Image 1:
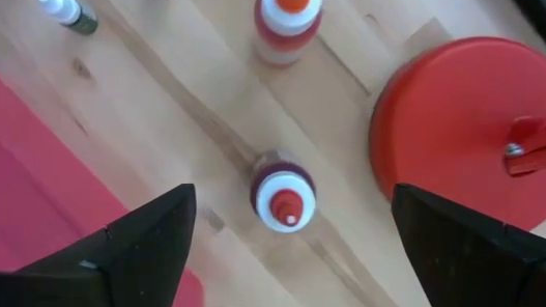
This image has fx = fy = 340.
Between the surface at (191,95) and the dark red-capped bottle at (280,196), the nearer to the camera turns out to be the dark red-capped bottle at (280,196).
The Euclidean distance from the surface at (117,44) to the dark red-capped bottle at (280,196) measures 0.173 m.
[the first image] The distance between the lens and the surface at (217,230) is 0.254 m.
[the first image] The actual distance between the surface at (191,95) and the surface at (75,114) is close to 0.085 m.
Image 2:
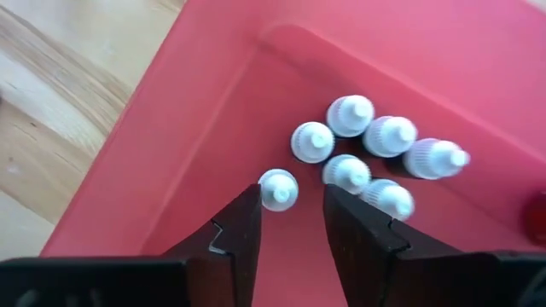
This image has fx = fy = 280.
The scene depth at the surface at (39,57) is 0.157 m.
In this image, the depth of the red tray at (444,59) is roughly 0.153 m.
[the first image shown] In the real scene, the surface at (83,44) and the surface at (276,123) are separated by 0.150 m, point to point.
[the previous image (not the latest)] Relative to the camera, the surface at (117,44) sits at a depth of 0.238 m.
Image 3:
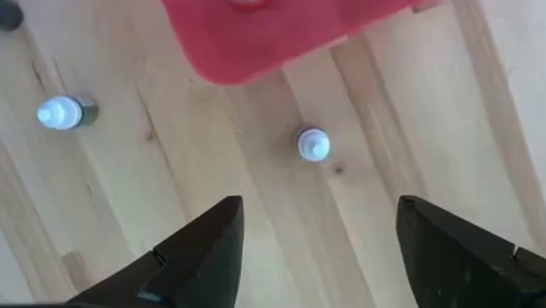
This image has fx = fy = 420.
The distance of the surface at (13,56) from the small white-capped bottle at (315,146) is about 0.189 m.
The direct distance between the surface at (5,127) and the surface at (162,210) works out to 0.107 m.
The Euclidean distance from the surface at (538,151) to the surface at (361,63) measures 0.135 m.
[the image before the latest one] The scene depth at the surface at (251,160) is 0.153 m.
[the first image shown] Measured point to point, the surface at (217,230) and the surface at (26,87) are 0.172 m apart.
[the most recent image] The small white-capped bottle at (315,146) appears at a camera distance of 0.227 m.
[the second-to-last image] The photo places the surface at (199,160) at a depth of 0.153 m.
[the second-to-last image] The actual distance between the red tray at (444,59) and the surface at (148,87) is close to 0.165 m.
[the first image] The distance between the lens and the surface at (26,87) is 0.237 m.
